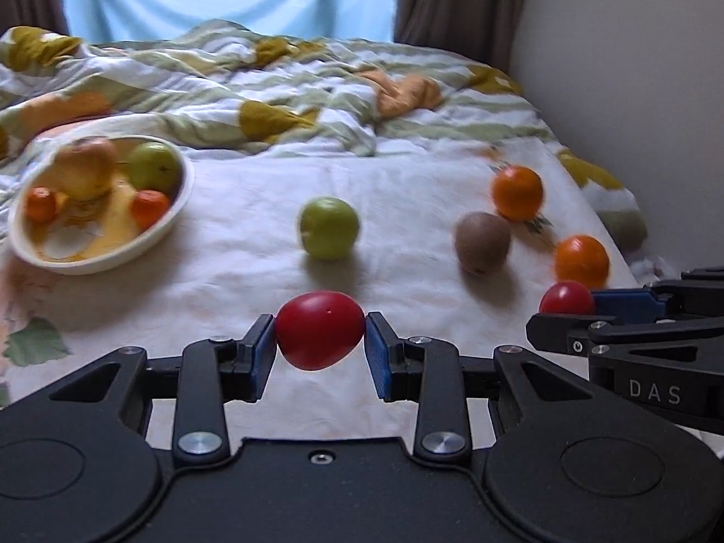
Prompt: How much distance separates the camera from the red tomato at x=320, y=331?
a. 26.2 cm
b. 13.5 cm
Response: b. 13.5 cm

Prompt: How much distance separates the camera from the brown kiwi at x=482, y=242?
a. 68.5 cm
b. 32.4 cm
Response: b. 32.4 cm

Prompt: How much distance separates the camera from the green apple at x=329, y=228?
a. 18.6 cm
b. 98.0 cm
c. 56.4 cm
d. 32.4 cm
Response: d. 32.4 cm

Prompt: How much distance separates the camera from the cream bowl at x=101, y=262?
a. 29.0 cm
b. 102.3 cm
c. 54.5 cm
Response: a. 29.0 cm

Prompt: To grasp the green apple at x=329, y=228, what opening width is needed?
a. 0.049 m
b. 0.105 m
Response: a. 0.049 m

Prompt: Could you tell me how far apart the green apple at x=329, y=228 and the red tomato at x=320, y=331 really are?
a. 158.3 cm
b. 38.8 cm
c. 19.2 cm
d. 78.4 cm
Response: c. 19.2 cm

